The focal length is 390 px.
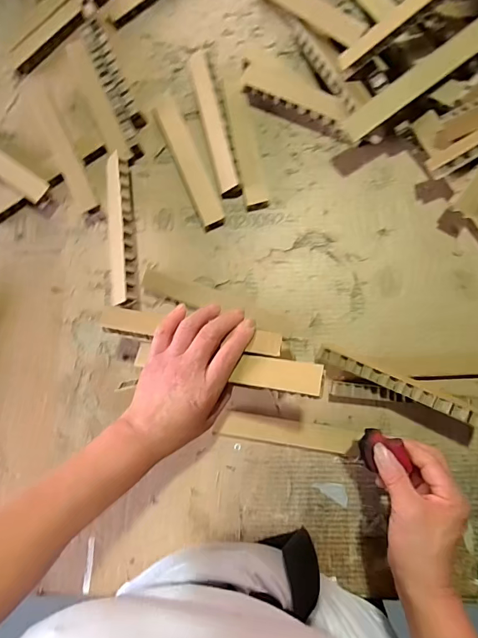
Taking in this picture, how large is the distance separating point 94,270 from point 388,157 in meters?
0.424

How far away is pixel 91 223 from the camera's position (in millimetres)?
551

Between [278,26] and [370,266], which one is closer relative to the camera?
[370,266]

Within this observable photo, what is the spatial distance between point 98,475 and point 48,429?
0.713 feet

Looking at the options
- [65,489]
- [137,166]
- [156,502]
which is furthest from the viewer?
[137,166]

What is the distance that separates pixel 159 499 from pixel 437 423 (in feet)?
1.173

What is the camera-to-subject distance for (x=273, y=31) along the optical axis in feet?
1.863

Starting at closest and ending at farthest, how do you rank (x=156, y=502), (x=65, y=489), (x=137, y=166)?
(x=65, y=489), (x=156, y=502), (x=137, y=166)

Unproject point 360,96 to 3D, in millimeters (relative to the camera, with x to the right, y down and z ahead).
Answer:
(153, -280, 495)

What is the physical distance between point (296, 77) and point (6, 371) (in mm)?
563

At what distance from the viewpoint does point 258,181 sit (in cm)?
52.4

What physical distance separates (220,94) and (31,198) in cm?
29.1

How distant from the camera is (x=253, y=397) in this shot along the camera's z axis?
0.499 m

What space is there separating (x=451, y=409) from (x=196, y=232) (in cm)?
37.6

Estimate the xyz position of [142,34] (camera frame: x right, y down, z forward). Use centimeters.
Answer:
(-14.3, -42.1, 58.3)

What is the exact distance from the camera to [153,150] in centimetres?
56.0

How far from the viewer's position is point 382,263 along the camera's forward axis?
1.677 feet

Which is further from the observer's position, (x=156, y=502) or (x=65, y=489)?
(x=156, y=502)

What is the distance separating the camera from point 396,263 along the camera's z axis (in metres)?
0.510

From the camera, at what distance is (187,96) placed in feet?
1.845

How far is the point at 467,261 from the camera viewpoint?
0.498 metres

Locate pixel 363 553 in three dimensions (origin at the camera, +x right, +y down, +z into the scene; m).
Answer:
(0.150, 0.283, 0.475)

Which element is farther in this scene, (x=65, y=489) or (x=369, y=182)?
(x=369, y=182)
